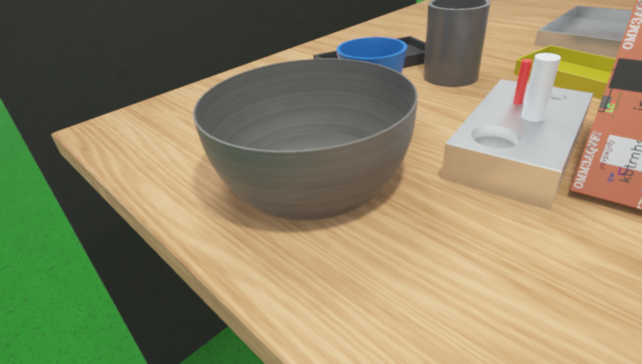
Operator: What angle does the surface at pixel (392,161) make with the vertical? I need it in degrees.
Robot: 11°
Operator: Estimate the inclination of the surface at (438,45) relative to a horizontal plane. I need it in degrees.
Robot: 90°
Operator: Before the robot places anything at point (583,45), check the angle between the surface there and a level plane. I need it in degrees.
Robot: 90°
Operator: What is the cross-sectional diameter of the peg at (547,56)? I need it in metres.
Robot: 0.018 metres
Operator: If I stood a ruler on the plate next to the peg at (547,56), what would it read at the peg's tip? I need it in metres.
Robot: 0.053 metres
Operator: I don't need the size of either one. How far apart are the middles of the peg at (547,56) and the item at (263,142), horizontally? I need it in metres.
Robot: 0.196 metres
